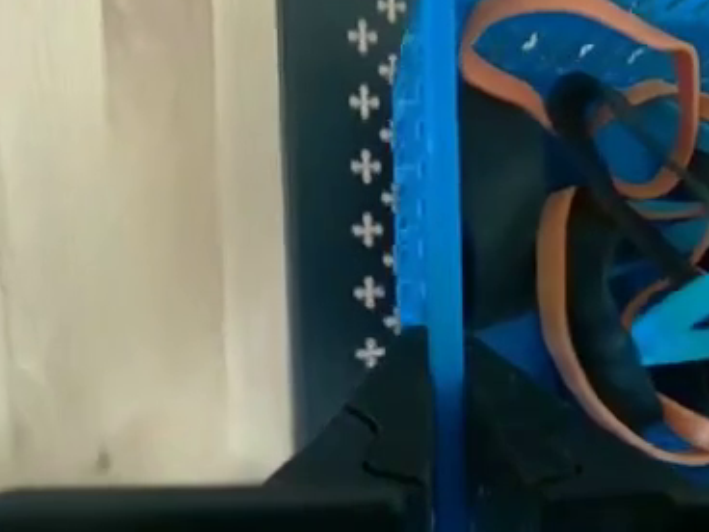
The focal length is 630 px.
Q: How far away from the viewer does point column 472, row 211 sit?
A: 127 millimetres
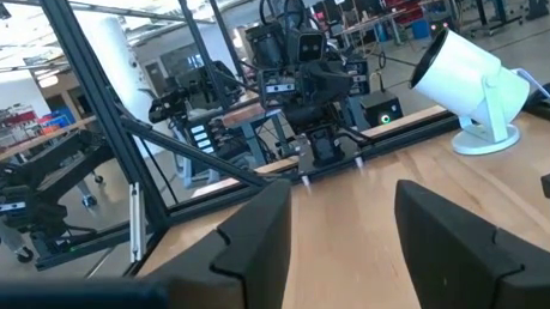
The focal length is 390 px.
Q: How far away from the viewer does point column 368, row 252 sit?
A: 460 millimetres
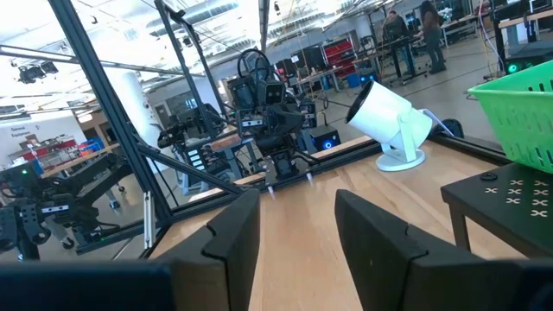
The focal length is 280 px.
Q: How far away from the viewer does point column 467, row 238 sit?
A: 194 millimetres
